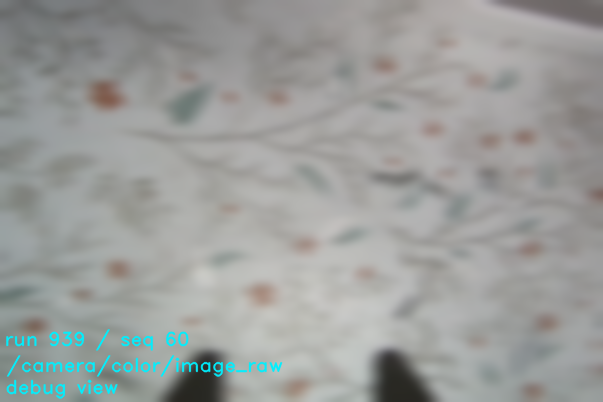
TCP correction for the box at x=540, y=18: Right: 0.144 metres, then up: 0.063 metres.
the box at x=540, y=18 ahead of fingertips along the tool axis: 0.174 metres.
